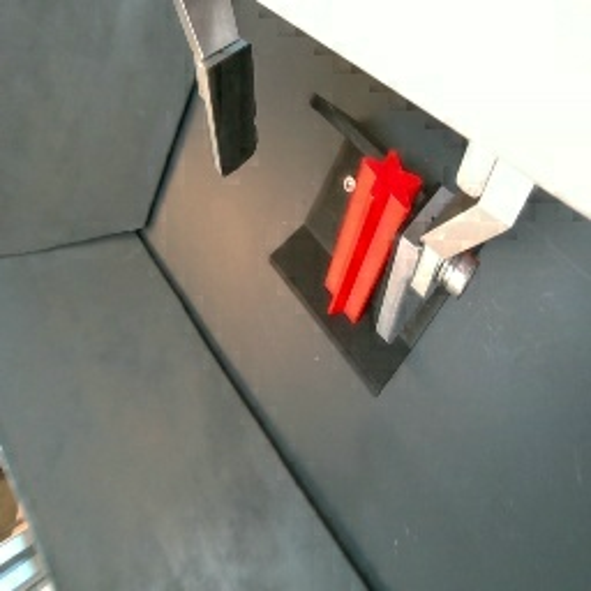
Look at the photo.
Can you tell me whether the surface at column 15, row 349 or the surface at column 317, row 423 is closer to the camera? surface at column 317, row 423
